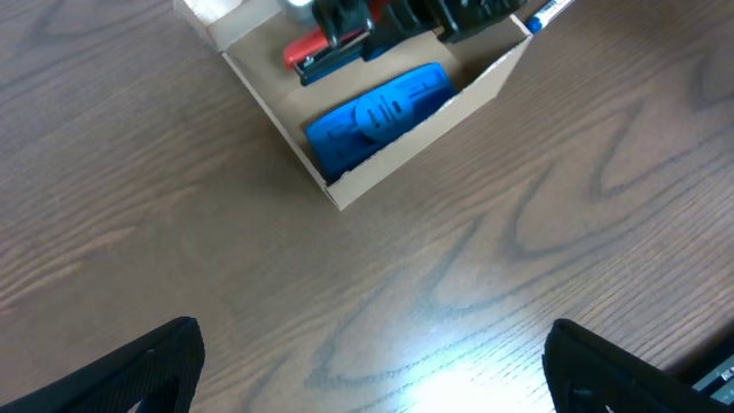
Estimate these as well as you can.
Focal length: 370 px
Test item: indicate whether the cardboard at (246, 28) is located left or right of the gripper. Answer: left
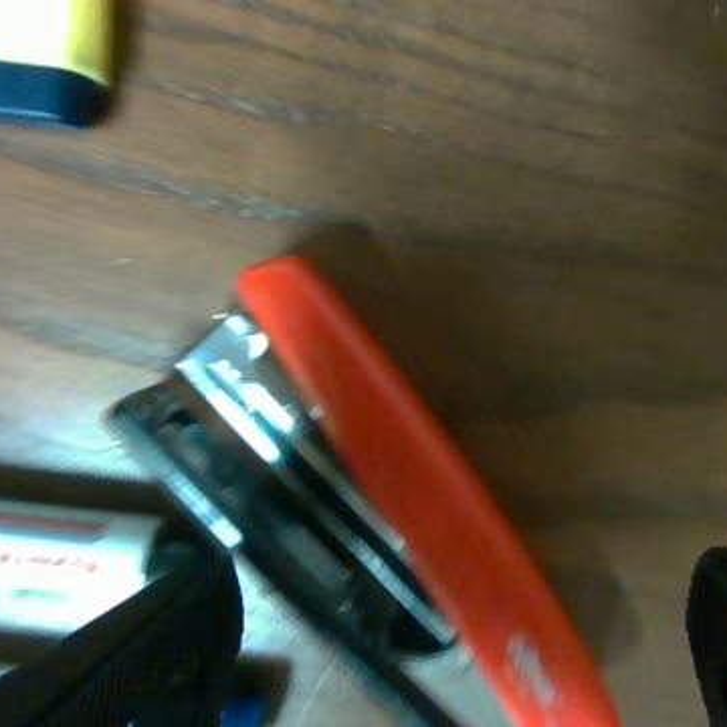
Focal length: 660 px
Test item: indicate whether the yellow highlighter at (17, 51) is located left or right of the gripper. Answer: left
